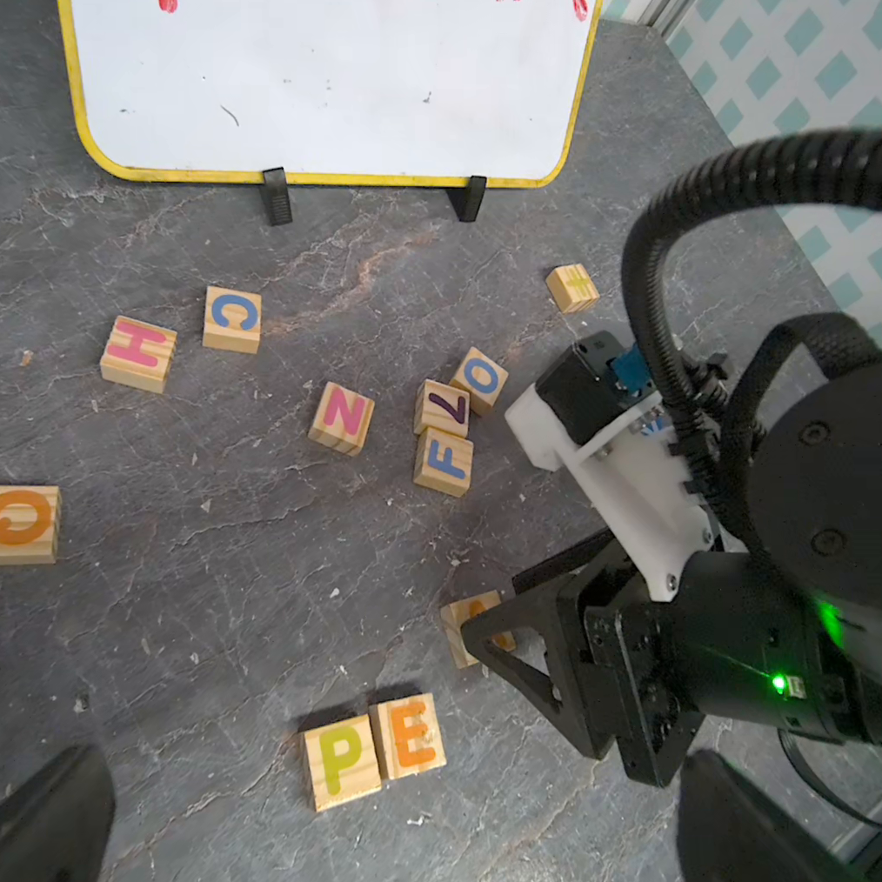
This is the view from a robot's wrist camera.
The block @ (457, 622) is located 8.7 inches from the end effector's fingertips.
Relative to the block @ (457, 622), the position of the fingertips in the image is lower.
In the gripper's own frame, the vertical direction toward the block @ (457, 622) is down.
